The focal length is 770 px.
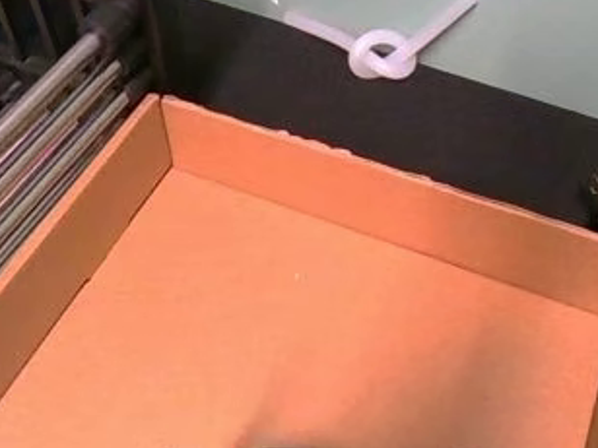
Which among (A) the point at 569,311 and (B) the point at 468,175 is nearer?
(A) the point at 569,311

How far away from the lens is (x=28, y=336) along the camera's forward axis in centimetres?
26.5

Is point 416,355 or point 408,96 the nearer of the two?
point 416,355

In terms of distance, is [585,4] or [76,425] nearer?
[76,425]

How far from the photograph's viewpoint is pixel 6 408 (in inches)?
10.23

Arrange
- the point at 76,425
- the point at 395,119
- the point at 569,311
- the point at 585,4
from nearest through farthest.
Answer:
the point at 76,425 < the point at 569,311 < the point at 585,4 < the point at 395,119

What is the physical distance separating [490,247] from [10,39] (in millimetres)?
223

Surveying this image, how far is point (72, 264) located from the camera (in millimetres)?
279

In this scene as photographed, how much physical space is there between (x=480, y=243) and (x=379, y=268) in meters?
0.040

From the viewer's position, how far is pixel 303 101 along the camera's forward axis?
13.97 inches

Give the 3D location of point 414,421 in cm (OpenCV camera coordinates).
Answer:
(3.9, 6.7, 25.5)

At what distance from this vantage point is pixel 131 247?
303mm

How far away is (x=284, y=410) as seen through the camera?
0.846 feet

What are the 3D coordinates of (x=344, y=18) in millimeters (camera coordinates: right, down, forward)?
(22, -99, 373)

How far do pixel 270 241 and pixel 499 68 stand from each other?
13.6 cm

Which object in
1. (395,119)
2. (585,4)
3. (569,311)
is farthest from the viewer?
(395,119)

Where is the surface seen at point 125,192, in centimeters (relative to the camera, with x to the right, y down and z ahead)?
(-6.7, -1.2, 29.8)

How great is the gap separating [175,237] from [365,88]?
11.8 cm

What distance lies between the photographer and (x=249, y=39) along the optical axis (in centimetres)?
38.4

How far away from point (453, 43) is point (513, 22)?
31mm

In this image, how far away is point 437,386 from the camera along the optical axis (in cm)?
26.3

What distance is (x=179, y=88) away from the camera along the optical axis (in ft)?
1.036

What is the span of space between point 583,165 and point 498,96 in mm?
53
